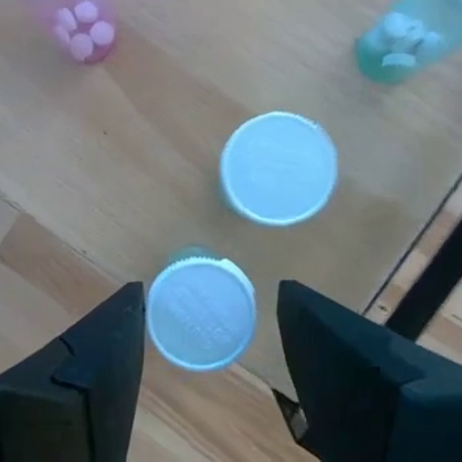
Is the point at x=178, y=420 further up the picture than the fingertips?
No
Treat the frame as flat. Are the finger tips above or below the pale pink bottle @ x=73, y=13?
Below
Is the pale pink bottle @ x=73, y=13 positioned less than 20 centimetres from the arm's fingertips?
Yes
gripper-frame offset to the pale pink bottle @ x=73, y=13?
5.0 centimetres left, 7.4 centimetres up and 8.2 centimetres forward
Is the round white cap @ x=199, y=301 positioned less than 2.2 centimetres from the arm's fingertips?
Yes
